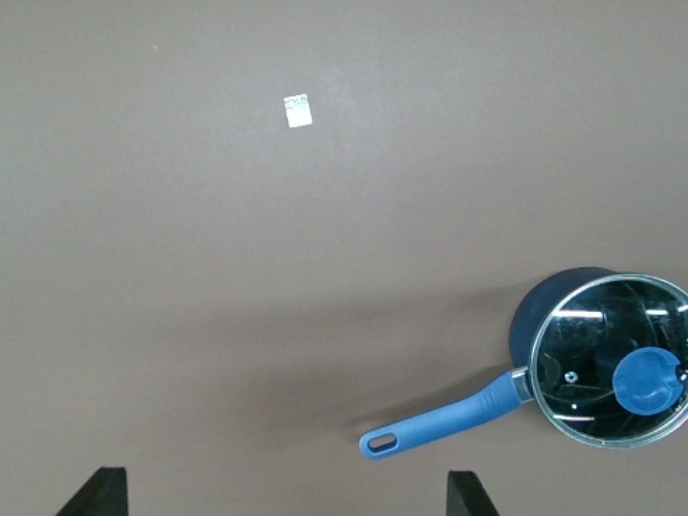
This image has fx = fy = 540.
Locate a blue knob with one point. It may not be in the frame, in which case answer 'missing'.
[648, 378]
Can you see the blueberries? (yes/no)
no
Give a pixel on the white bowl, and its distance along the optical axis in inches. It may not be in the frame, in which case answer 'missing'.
missing
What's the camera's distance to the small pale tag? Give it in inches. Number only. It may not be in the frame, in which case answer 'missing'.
22.1
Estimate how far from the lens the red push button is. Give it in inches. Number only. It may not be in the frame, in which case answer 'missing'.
missing
